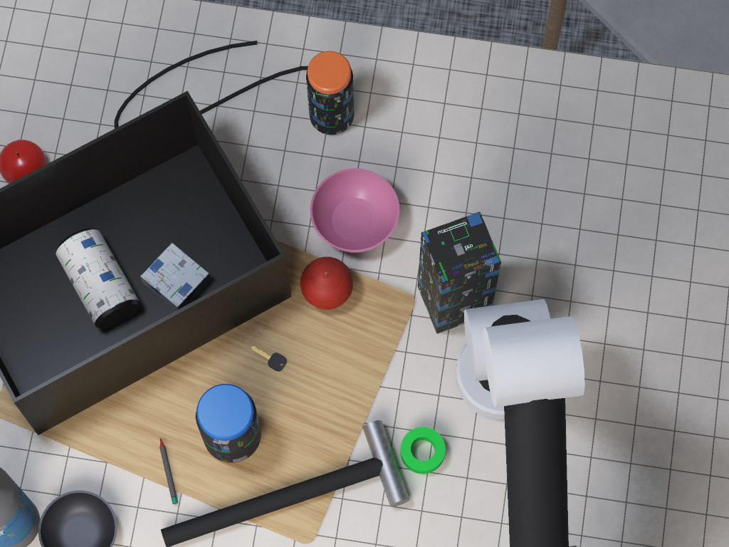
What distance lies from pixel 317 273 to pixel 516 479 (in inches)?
18.03

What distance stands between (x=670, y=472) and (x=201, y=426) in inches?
24.20

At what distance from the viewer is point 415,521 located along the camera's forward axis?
2390 millimetres

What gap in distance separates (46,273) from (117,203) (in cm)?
13.6

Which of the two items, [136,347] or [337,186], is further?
[337,186]

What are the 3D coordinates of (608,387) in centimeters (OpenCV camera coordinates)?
(32.2, 15.0, 244.5)

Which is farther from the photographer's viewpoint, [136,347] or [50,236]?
[50,236]

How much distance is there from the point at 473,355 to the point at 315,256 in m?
0.344

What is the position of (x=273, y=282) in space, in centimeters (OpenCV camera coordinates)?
(-11.8, 1.1, 239.0)

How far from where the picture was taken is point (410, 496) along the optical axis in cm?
240.1

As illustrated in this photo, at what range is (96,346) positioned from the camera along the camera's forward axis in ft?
8.074

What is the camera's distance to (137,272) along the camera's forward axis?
2.493m

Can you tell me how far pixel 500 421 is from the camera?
243.2 cm

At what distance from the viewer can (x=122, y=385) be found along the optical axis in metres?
2.431

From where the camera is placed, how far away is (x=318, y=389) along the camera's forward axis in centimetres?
244.4

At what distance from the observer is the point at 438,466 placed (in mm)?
2404
